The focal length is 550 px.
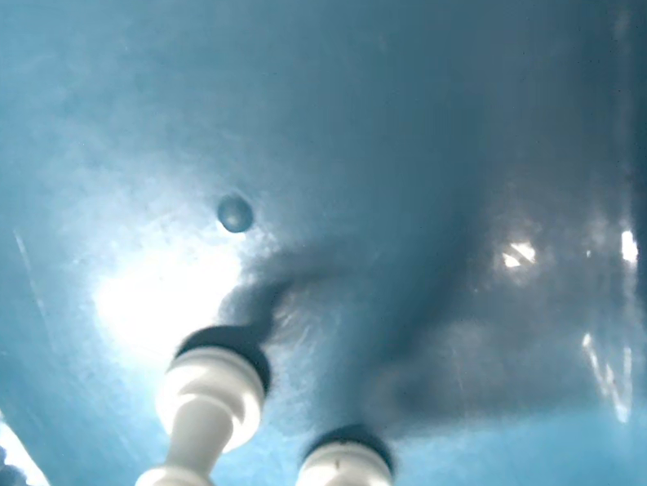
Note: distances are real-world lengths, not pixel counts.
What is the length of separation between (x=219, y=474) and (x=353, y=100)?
79 mm

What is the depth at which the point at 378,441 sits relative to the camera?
0.109m

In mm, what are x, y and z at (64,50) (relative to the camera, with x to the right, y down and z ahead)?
(-38, -26, 84)

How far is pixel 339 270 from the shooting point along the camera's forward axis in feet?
0.310

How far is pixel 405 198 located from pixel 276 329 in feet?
0.108

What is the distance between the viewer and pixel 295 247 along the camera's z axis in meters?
0.093

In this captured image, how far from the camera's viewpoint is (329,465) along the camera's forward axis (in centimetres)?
10.7

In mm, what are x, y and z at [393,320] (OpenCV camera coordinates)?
(13, 13, 97)

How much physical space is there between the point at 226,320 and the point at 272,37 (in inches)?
1.84

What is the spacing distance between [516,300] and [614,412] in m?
0.031

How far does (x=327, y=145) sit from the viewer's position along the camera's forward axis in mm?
86

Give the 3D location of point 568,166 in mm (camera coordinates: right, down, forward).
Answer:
(38, -11, 83)

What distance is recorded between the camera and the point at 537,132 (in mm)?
82

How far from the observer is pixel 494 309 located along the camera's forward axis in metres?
0.094

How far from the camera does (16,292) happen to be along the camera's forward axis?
4.00 inches

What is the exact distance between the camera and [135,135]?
0.088 m

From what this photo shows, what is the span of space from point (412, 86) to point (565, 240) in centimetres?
3.5

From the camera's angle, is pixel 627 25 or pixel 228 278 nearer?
pixel 627 25

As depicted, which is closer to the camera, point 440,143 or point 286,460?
point 440,143

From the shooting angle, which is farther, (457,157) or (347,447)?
(347,447)

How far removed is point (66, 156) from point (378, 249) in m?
0.052
